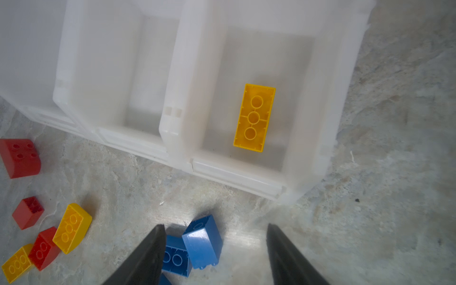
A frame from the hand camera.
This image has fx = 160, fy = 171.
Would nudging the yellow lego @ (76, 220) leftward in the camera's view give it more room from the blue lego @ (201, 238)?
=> yes
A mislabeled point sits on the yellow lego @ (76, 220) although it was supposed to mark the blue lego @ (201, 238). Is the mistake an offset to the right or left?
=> left
